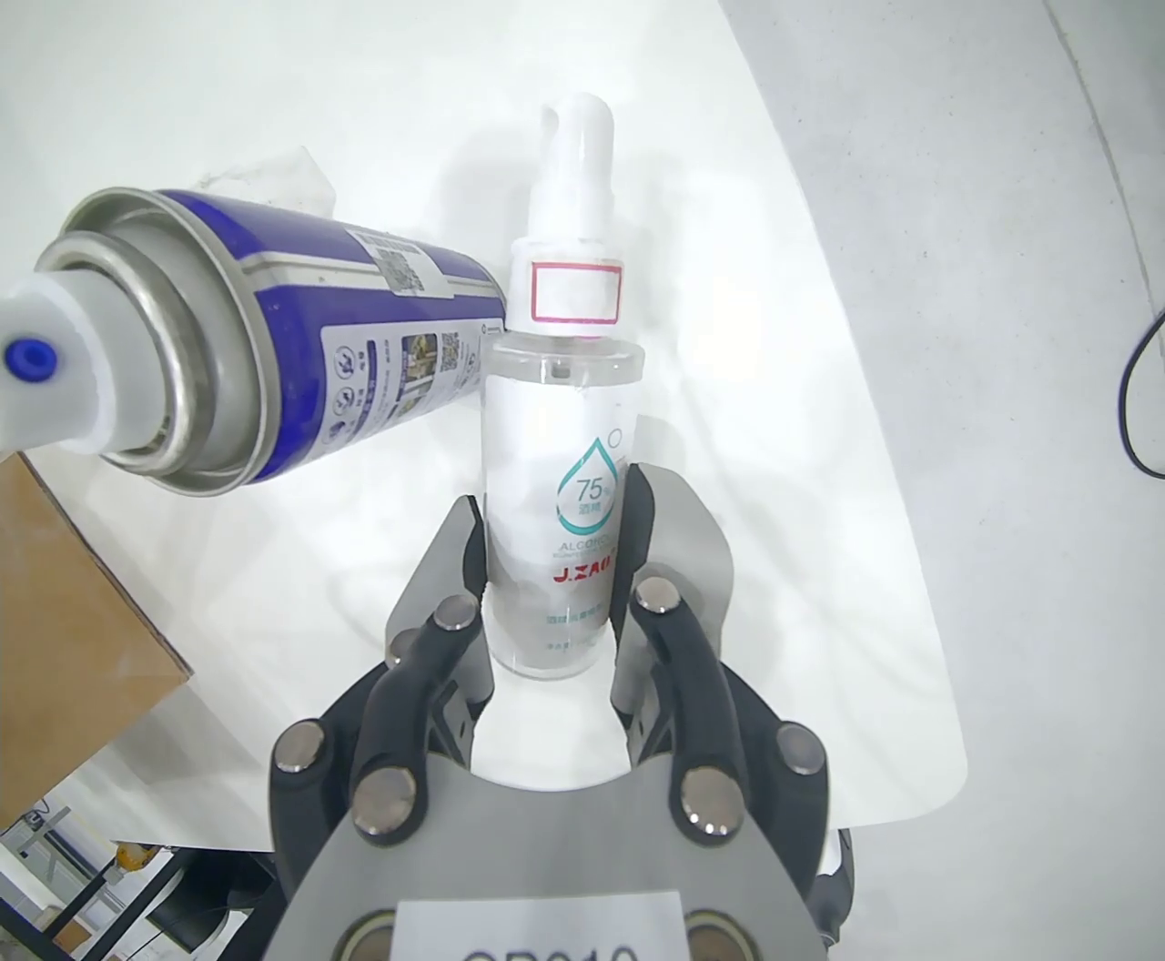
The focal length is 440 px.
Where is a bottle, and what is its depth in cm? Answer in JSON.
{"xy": [560, 385], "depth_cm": 8.7}
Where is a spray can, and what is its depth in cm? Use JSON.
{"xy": [212, 345], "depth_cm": 5.5}
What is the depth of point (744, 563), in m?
0.149
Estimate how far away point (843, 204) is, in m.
0.556
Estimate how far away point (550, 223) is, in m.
0.084
